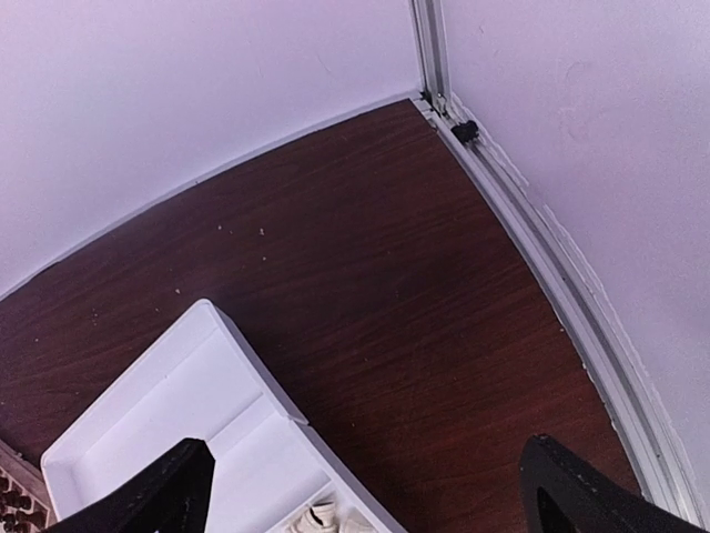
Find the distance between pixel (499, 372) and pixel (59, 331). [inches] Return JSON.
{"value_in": 20.7}

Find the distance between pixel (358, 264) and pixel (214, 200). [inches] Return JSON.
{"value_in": 8.5}

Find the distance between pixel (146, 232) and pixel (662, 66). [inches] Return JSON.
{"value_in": 21.2}

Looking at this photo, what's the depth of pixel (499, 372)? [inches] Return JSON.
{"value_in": 10.3}

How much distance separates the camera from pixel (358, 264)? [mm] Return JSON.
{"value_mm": 339}

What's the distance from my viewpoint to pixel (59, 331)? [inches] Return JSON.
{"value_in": 15.3}

